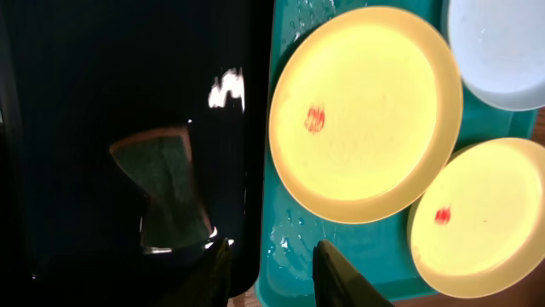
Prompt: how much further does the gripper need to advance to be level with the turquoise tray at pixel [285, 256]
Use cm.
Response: The gripper's remaining advance to be level with the turquoise tray at pixel [285, 256] is 13cm.

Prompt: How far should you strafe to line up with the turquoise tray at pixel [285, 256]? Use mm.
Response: To line the gripper up with the turquoise tray at pixel [285, 256], it needs to move 13mm to the right.

